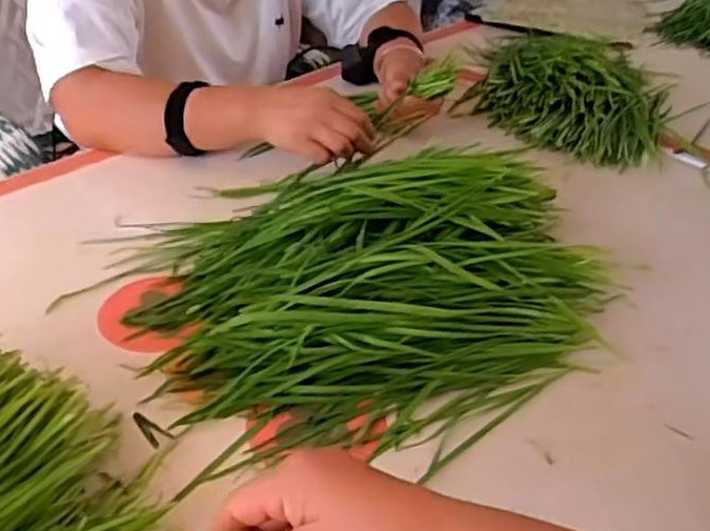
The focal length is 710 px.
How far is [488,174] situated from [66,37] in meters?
0.517

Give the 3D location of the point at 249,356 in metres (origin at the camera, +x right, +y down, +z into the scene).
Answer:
(-0.077, 0.068, 0.530)

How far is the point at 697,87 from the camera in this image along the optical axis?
1.020 m

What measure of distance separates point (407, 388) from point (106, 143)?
492 mm

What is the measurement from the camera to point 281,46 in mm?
1055

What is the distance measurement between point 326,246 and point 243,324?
0.106 metres

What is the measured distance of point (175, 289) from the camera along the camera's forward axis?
62.3 cm

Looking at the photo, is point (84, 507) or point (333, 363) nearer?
point (84, 507)

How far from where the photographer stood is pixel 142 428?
19.63 inches

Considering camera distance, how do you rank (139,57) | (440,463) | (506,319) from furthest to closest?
(139,57)
(506,319)
(440,463)

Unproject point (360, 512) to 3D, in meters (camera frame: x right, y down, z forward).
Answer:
(0.002, 0.110, 0.311)

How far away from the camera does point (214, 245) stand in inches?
25.95

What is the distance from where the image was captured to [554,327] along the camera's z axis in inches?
22.06

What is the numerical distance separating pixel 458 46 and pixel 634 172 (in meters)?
0.465

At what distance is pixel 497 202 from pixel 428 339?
145 mm

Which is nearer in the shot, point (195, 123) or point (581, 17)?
point (195, 123)

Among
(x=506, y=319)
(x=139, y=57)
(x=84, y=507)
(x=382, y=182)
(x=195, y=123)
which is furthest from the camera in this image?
(x=139, y=57)

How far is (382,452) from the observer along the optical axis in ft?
1.570

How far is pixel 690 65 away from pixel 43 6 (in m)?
0.906

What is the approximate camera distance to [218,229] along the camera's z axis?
676 mm

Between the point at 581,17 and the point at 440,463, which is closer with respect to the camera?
the point at 440,463

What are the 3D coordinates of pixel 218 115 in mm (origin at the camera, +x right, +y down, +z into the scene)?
(-144, -159, 783)

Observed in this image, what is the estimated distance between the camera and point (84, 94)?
81.9cm
